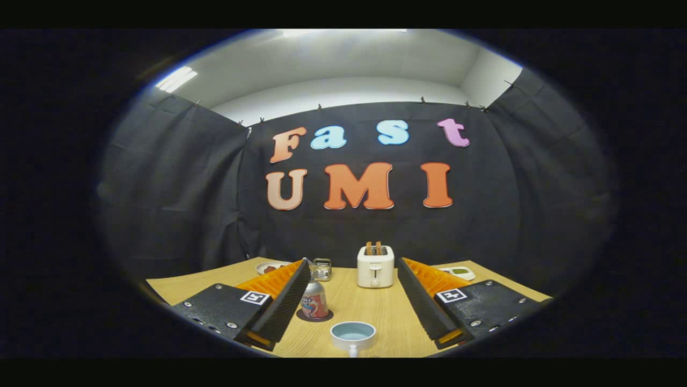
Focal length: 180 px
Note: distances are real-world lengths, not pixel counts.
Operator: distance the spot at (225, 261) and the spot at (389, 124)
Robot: Approximately 164.0 centimetres
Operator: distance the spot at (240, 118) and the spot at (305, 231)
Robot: Approximately 161.7 centimetres
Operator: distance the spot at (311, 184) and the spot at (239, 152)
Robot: Approximately 88.3 centimetres
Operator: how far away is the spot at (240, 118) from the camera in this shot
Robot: Approximately 146.7 centimetres
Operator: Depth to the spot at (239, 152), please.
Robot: Approximately 131.9 centimetres
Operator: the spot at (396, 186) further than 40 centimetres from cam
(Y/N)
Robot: Y
